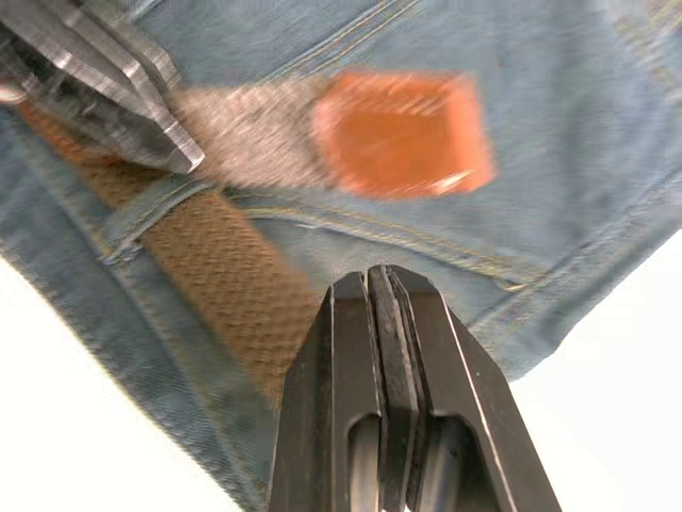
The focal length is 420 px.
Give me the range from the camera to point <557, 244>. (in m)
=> around 0.192 m
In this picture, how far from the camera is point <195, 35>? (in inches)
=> around 6.6 in
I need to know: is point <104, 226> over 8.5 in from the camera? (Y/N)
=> N
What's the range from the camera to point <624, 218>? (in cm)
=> around 19.7 cm
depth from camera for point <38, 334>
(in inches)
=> around 6.6 in
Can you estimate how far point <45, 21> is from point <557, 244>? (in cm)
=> around 19.8 cm
